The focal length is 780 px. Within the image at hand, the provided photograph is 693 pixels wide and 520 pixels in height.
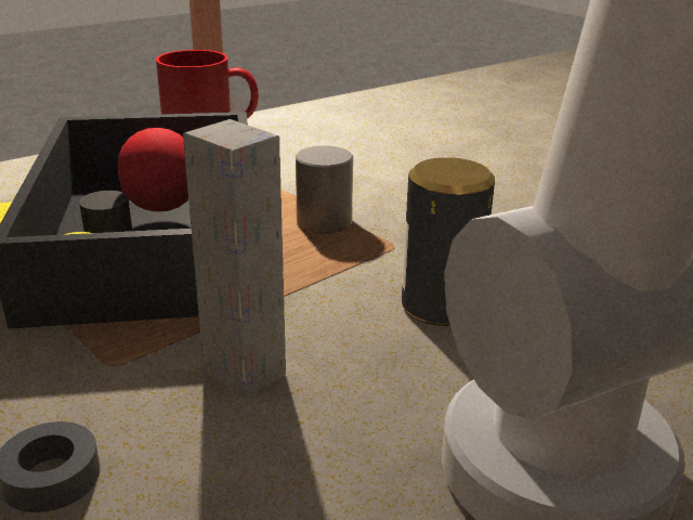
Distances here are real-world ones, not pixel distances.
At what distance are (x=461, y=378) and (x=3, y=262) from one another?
1.157ft

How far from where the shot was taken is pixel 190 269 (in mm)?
615

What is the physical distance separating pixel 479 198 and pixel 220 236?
7.82 inches

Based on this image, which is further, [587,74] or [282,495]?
[282,495]

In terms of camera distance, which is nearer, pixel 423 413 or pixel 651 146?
pixel 651 146

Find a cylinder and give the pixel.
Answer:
(105, 212)

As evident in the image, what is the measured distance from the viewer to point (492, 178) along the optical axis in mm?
592

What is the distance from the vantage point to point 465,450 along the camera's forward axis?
0.452 meters

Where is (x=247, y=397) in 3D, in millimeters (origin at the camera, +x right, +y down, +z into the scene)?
(-69, 95, 545)

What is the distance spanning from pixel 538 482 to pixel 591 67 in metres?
0.226

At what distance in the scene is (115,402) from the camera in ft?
1.773

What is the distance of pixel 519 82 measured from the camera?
1.269 m

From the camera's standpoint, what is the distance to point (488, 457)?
17.60 inches

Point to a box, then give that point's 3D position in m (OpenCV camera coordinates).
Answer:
(237, 252), at (-0.068, -0.004, 0.491)

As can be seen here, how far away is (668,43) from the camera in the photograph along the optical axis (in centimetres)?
30.5

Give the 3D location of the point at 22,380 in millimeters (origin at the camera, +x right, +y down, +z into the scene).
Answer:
(-232, 86, 560)

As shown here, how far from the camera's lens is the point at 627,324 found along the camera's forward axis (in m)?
0.369

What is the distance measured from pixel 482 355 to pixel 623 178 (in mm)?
131

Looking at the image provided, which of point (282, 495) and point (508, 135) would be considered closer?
point (282, 495)
